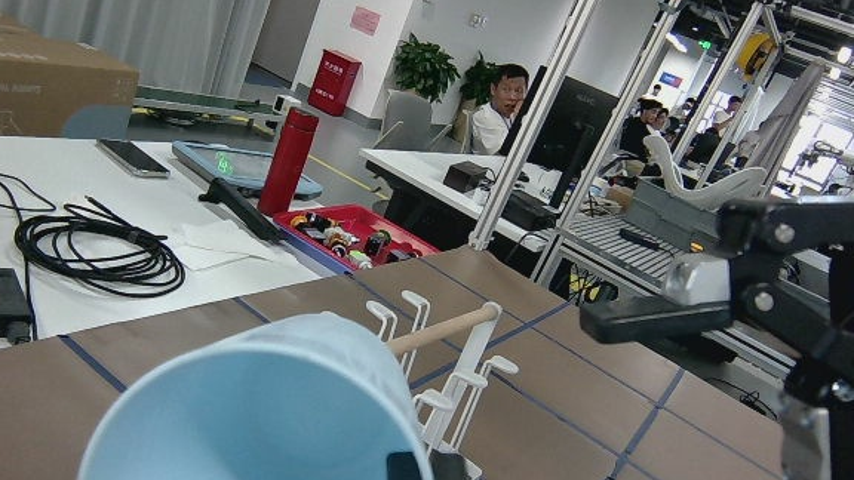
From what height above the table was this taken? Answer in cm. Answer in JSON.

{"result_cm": 41}

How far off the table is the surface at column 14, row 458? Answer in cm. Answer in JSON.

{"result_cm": 0}

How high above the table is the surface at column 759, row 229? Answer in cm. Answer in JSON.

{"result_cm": 39}

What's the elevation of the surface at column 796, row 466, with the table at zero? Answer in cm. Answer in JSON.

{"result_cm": 33}

